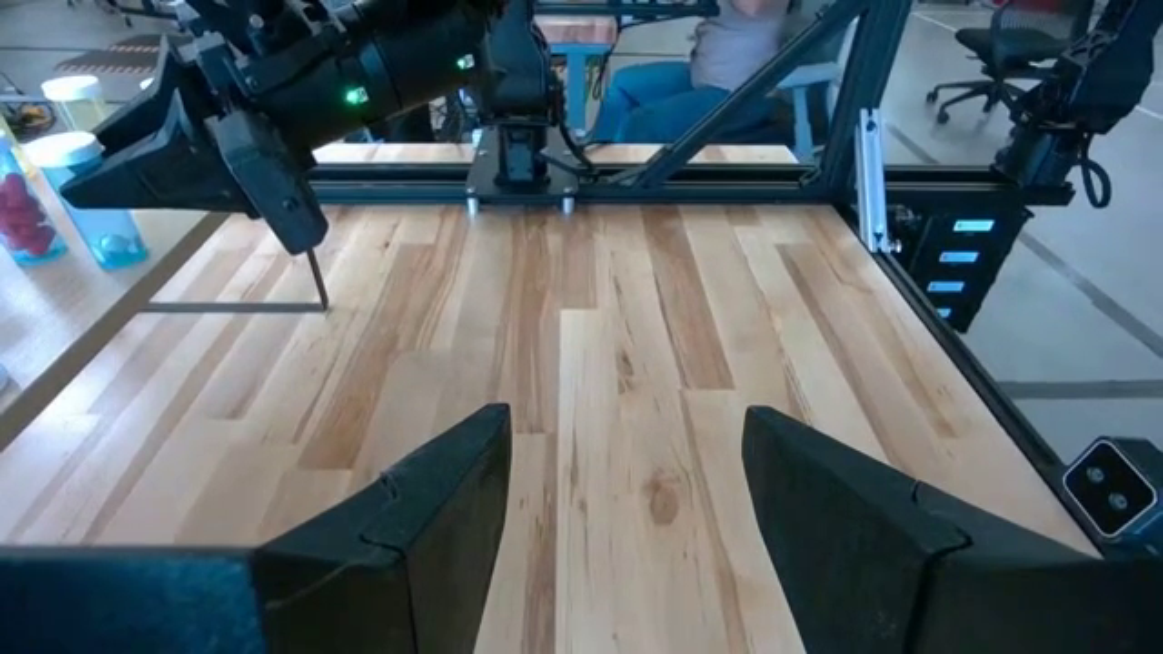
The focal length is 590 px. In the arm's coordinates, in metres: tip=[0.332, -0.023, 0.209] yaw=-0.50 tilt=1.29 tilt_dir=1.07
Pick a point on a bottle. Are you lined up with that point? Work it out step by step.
Bottle: pixel (62, 153)
Going straight down, the gripper lands: below the image
Offset right in the image ≈ -0.247 m
Offset up in the image ≈ 0.184 m
Image right, in the arm's axes = (cos(yaw), sin(yaw)) = (cos(-0.50), sin(-0.50)) = (0.878, -0.479)
Image up, in the arm's axes = (-sin(yaw), cos(yaw)) = (0.479, 0.878)
Move = offset right × image right + offset up × image up = -0.247 × (0.878, -0.479) + 0.184 × (0.479, 0.878) = (-0.129, 0.280) m
New position = tip + move = (0.332, -0.023) + (-0.129, 0.280) = (0.203, 0.257) m
Length of the move = √((-0.129)² + 0.280²) = 0.308 m
Lined up (within 0.02 m)? 0.308 ≥ 0.02, so no
